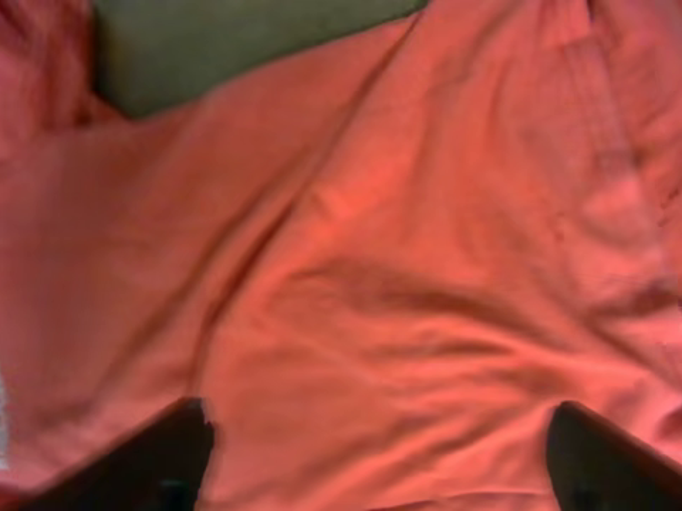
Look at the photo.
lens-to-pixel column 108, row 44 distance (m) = 0.320
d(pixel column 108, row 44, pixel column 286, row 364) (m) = 0.244
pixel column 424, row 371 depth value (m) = 0.252
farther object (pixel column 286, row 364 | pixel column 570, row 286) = pixel column 286, row 364
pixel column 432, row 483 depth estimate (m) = 0.251
